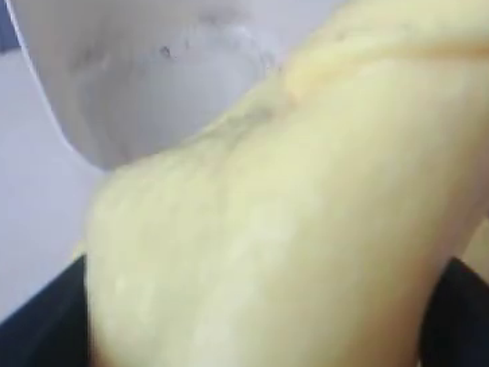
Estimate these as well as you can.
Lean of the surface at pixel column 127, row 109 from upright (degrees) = 89 degrees
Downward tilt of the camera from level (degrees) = 55 degrees
